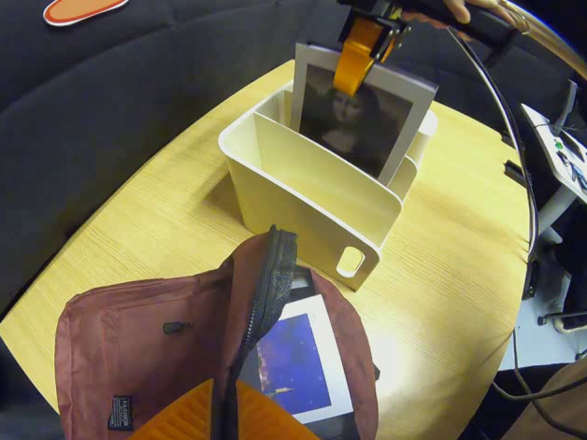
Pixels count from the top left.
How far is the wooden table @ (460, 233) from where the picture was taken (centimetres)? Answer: 51.7 cm
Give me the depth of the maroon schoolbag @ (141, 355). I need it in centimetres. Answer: 28.3 cm
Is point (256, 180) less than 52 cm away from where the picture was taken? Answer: Yes
